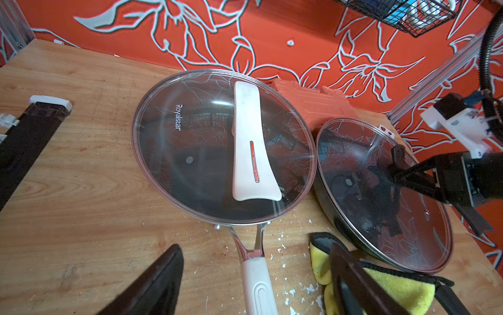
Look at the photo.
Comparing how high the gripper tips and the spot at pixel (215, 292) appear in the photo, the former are higher.
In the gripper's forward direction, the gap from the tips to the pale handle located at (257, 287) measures 4 centimeters.
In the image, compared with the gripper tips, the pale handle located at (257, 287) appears lower.
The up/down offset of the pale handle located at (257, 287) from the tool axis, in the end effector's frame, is 11 centimeters down.
